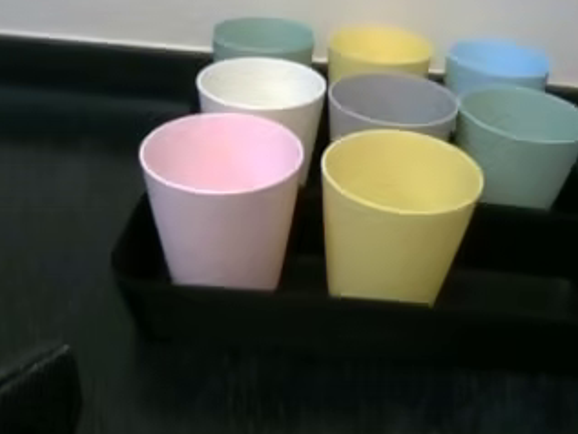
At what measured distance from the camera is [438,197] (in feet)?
1.000

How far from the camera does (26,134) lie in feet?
1.559

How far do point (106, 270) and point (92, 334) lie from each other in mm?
50

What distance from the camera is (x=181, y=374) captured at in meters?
0.282

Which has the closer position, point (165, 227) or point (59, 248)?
point (165, 227)

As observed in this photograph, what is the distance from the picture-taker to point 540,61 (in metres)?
0.419

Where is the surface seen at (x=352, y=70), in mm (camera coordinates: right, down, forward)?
(45, -102, 406)

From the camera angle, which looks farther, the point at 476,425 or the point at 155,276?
the point at 155,276

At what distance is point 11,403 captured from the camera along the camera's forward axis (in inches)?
3.21

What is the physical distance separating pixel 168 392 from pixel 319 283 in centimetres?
10.3

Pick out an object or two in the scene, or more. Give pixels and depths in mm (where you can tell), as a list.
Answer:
- pastel cups (394, 216): 250 mm
- black plastic tray (558, 307)

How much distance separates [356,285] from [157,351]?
103 mm

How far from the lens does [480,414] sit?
10.53 inches

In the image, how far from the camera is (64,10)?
0.508m

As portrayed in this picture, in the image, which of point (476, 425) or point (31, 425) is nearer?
point (31, 425)

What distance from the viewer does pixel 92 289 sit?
330mm

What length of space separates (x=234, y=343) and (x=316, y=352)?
1.60 inches

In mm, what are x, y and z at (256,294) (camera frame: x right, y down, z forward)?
(-14, 35, 270)
